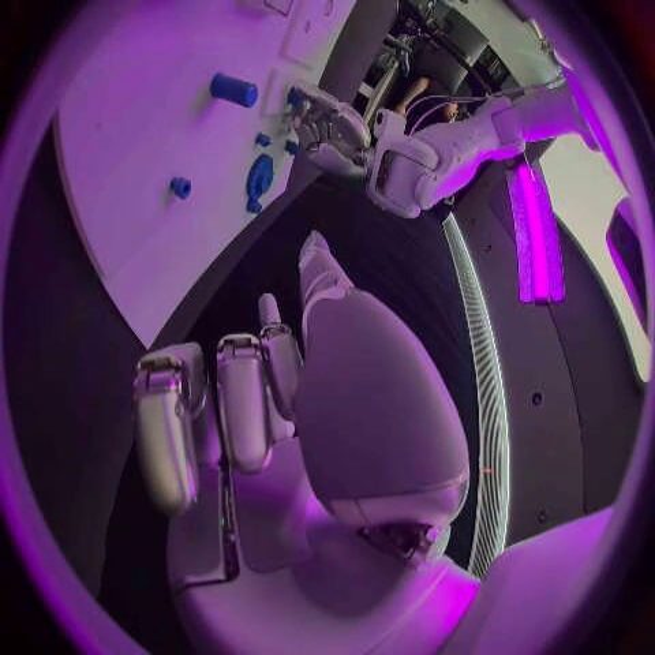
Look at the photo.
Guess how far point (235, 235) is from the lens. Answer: I'd estimate 29.2 cm.
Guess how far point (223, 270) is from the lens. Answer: I'd estimate 32.9 cm.
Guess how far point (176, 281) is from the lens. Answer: I'd estimate 18.3 cm.
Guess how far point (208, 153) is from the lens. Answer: I'd estimate 12.6 cm.
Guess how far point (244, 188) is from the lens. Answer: I'd estimate 23.8 cm.
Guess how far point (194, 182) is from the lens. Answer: I'd estimate 13.1 cm.
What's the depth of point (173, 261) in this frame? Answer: Point (173, 261) sits about 16.1 cm away.
